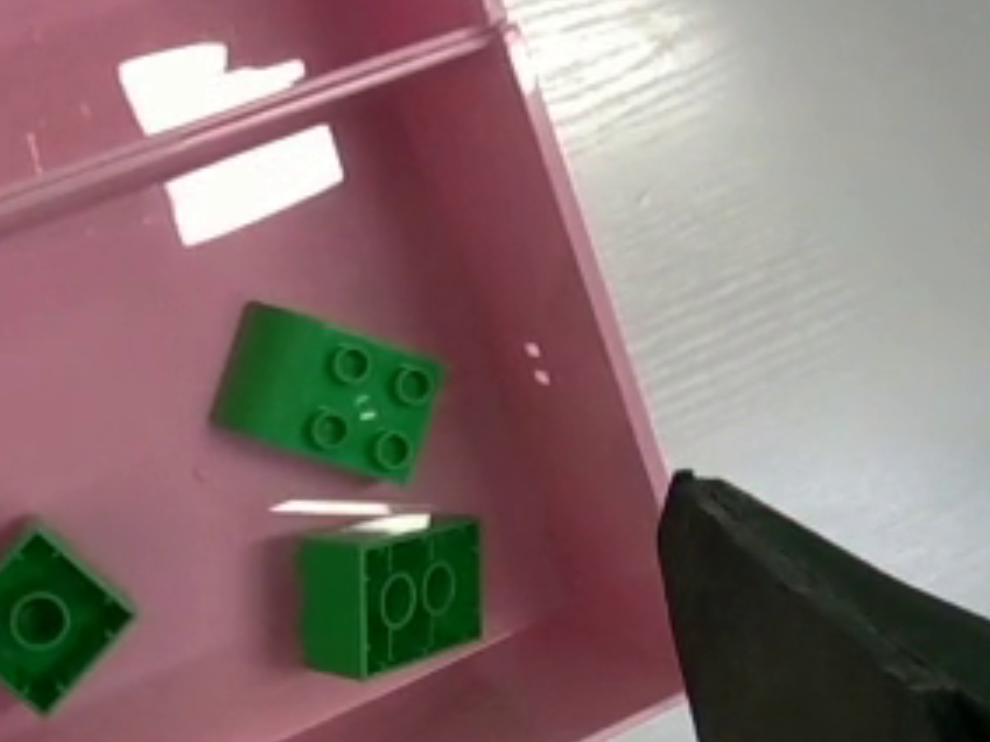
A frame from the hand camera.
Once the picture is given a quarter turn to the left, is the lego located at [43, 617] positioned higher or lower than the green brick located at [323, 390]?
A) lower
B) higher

A

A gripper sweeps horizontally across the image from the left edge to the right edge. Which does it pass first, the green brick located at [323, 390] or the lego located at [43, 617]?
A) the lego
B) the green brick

A

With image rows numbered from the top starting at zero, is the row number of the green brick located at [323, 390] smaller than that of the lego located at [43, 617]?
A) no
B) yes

B

